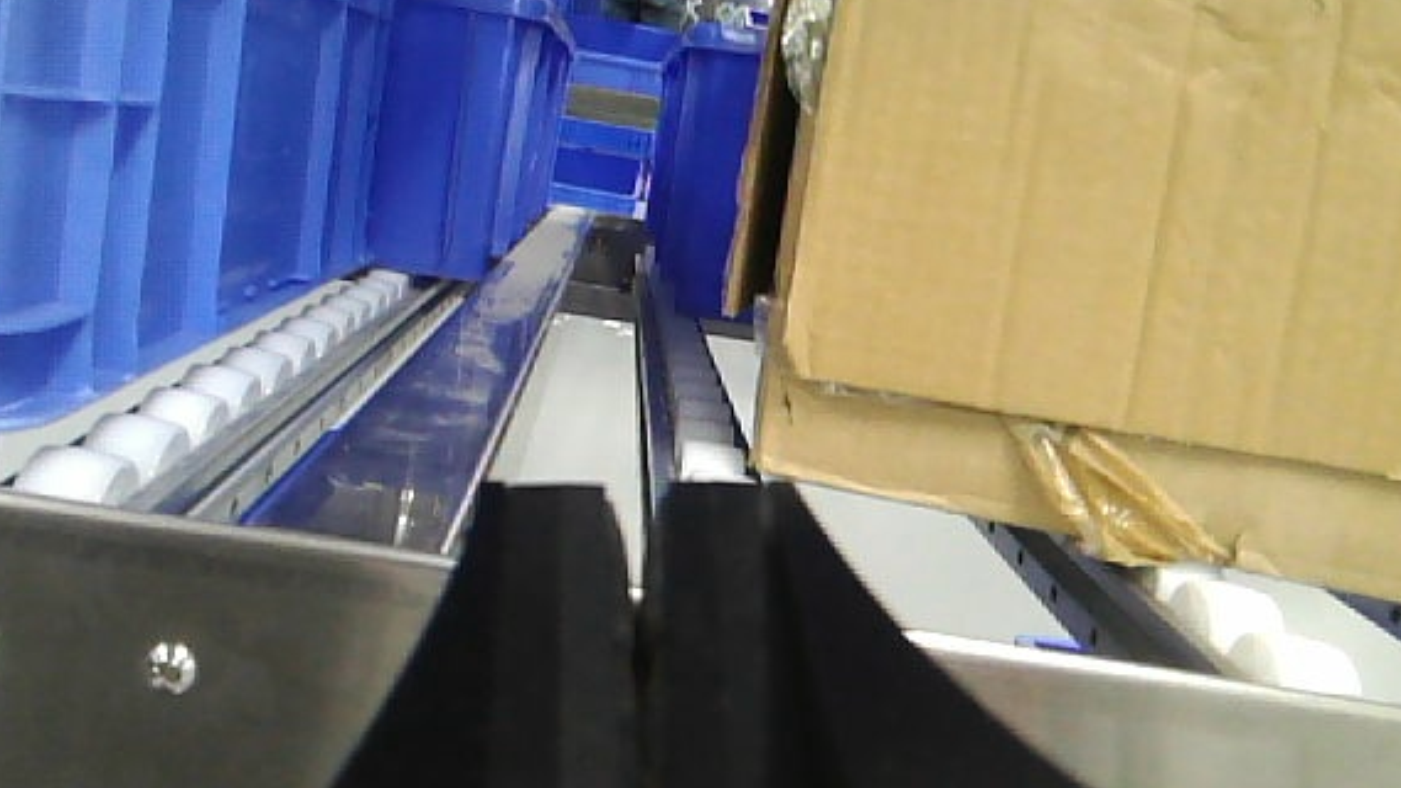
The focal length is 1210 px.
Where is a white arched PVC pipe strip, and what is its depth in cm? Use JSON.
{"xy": [70, 474], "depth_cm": 30.7}
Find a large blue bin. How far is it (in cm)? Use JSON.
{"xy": [464, 104], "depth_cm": 71.0}
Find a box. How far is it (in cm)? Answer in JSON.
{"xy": [1096, 178], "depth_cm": 36.8}
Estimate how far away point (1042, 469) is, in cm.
37.6
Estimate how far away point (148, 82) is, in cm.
32.6
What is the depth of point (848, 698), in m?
0.078
